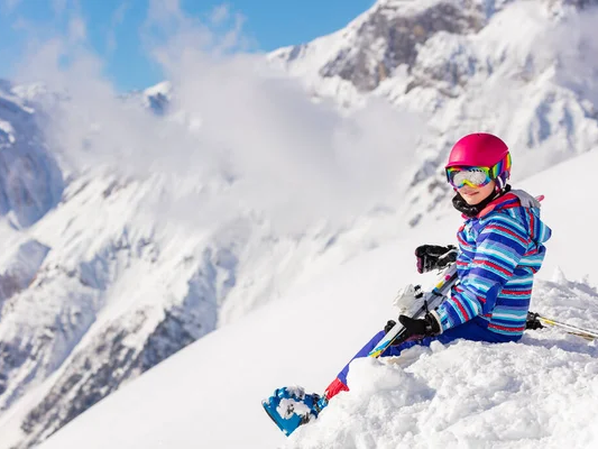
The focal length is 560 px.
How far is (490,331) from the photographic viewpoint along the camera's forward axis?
14.9 ft

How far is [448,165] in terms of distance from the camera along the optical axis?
4.83m

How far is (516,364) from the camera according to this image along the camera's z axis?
12.4 feet

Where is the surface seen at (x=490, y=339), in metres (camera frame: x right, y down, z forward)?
(1.56, 0.94, 4.55)

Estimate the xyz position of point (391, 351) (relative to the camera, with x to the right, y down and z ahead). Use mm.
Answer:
(730, 1011, 4430)

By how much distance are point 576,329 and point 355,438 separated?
114 inches

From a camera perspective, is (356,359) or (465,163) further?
(465,163)

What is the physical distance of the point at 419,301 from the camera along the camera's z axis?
4.66 m

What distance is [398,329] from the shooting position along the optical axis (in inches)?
173

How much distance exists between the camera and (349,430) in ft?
11.1

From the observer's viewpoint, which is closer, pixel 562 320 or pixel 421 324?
pixel 421 324

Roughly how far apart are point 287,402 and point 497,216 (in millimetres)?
2204

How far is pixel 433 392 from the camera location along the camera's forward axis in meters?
3.64

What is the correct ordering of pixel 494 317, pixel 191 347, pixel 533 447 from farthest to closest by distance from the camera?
1. pixel 191 347
2. pixel 494 317
3. pixel 533 447

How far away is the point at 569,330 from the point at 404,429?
2.69 m

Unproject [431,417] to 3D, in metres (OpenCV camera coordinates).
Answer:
(0.80, 1.16, 3.35)

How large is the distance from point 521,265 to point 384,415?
1947 millimetres

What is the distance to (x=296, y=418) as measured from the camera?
13.2ft

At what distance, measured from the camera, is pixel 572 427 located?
2810mm

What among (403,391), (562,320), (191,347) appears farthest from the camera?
(191,347)

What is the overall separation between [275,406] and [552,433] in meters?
1.90

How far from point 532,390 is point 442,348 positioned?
2.79ft

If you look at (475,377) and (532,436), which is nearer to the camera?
(532,436)
